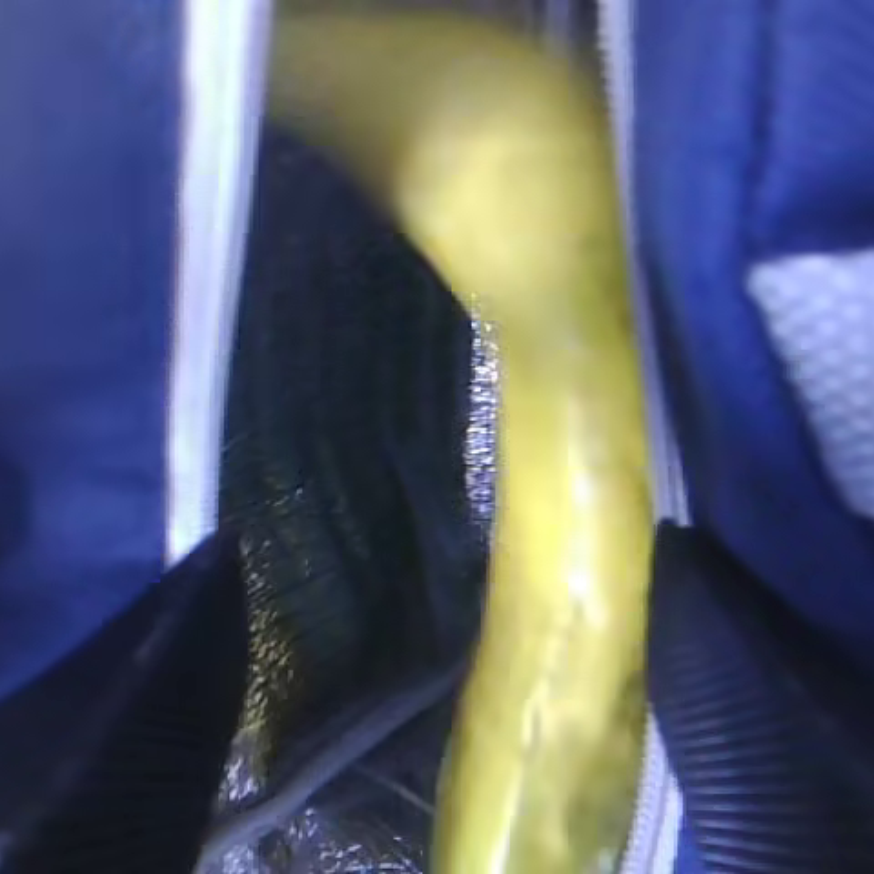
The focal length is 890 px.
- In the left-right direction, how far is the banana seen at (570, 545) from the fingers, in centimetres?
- Right 1.7 cm
